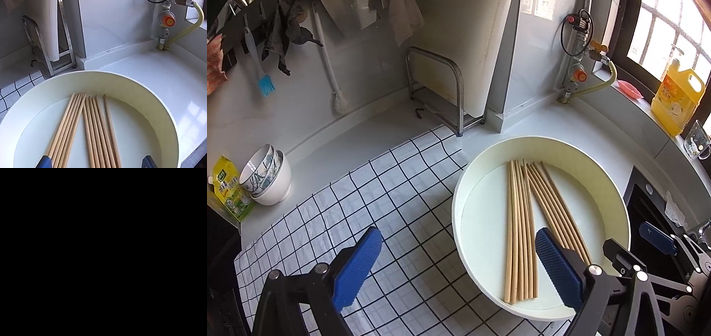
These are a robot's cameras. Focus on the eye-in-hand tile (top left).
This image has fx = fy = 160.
**Estimate depth: the surface at (166,12). Use a full sentence.**
The estimated depth of the surface at (166,12) from the camera is 426 millimeters.

**For my depth test, please say which of the round white tray at (168,116) and the surface at (42,126) is the farther object. Use a full sentence.**
Between the round white tray at (168,116) and the surface at (42,126), the object deeper in the scene is the surface at (42,126).

**What's the depth to the surface at (71,44)? Tell me briefly.**
The depth at the surface at (71,44) is 434 millimeters.

**Depth of the surface at (189,35) from the viewer? Use a full sentence.**
In camera coordinates, the surface at (189,35) has a depth of 447 millimeters.

**If you stretched a string from the round white tray at (168,116) straight to the surface at (42,126), how long would it be? Use a full sentence.**
The straight-line distance between the round white tray at (168,116) and the surface at (42,126) is 229 millimeters.

**Depth estimate for the surface at (163,105), please. Use a full sentence.**
Looking through the camera, the surface at (163,105) is about 240 millimeters away.

**Which of these is closer to the viewer: the surface at (76,100) or the surface at (30,93)? Use a full sentence.**
Of the surface at (76,100) and the surface at (30,93), the one in front from the camera's view is the surface at (30,93).

